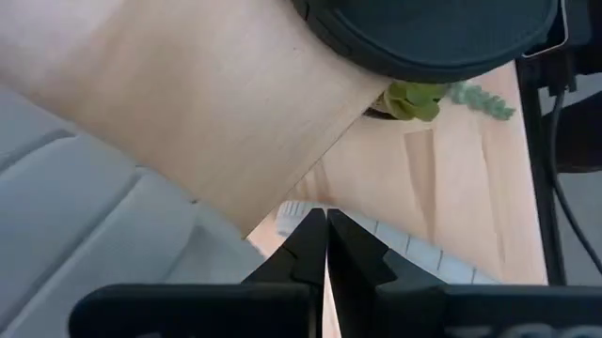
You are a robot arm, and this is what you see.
From where the picture was taken, point <407, 152> is about 30.2 cm away.
Comparing how far point <421, 250> and point <189, 310> are from the camera, the nearer is point <189, 310>.
Of point <118, 15> and point <532, 274>, the one sitting further away is point <532, 274>.
The real-world distance between point <407, 152> and point <421, 250> is approximately 11.6 cm.
Point <143, 44> lies at roughly 12.3 cm from the camera.
Seen from the camera, point <521, 93> lies at a depth of 31.7 cm.
